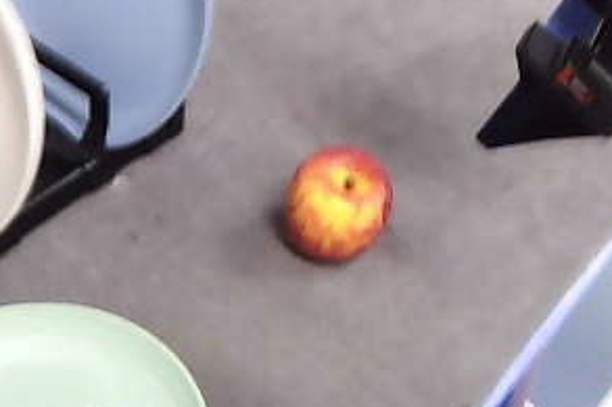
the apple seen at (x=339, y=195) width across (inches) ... 2.8
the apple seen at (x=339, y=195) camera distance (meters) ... 0.627
